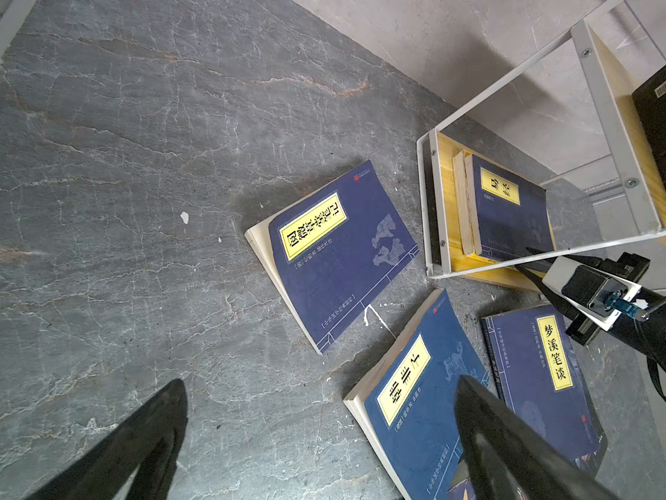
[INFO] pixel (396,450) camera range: 27.2 cm
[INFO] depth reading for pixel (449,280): 40.1 cm
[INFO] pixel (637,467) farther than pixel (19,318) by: 36.9 cm
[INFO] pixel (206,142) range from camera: 26.5 cm
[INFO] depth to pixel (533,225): 43.4 cm
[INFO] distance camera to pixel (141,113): 24.0 cm
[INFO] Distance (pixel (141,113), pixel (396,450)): 37.2 cm
